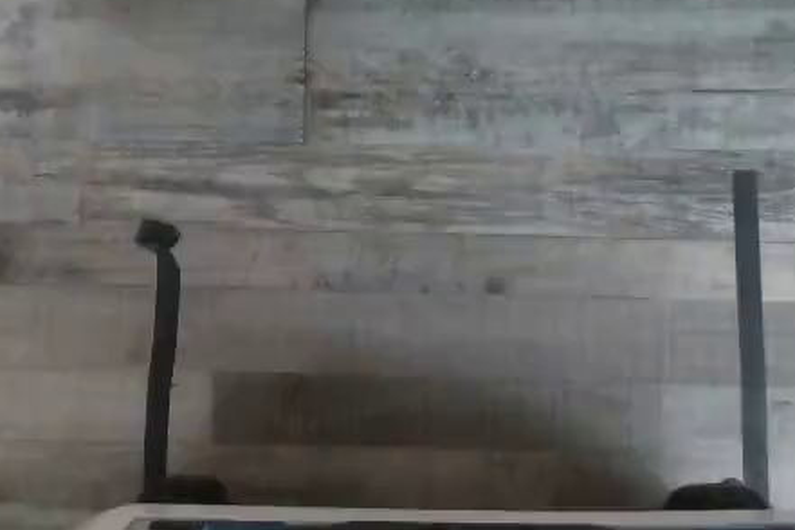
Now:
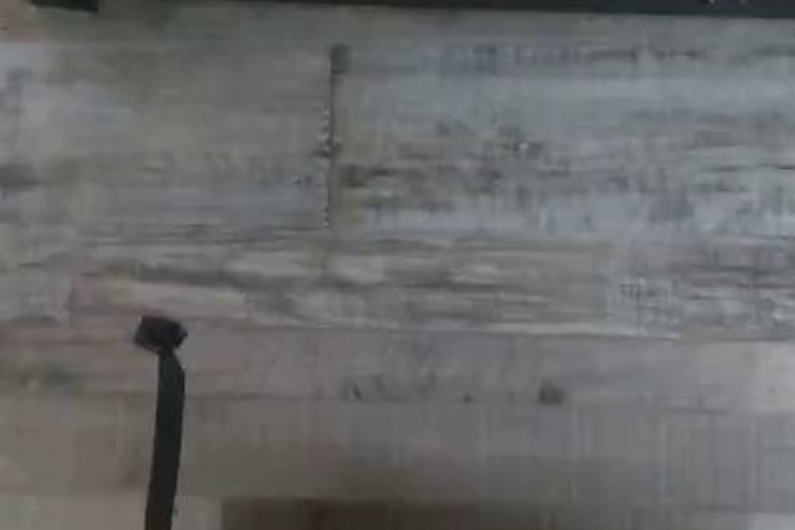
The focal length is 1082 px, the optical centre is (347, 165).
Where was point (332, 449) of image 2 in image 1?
[307, 333]
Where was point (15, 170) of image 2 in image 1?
[29, 94]
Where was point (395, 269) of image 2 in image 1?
[362, 179]
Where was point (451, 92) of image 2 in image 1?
[411, 25]
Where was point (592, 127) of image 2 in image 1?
[533, 55]
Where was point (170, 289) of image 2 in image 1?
[166, 197]
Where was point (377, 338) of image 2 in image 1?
[346, 238]
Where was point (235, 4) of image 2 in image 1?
out of view
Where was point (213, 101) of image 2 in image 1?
[202, 33]
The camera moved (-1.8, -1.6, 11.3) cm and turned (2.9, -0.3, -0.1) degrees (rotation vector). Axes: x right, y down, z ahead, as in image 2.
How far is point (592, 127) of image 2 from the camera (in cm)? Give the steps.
Same point in image 1: (533, 55)
Lens distortion: small
Without the rotation = (533, 55) rotated by (-2.9, 0.3, 0.1) degrees = (538, 110)
Shift in x = 538 - 592 = -54 px
Pixels from centre = 538 - 347 = 191 px
Depth = (focal length · move right - pixels from centre · move ahead) / shift = (1082 · (-1.8) - 191 · 11.3) / (-54) = (-1947.6 - 2158.3) / (-54) = -4105.9 / (-54) = 76.0 cm
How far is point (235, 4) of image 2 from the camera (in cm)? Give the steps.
Same point in image 1: out of view, so can't triangulate
Depth by eye ≈ 78.8 cm
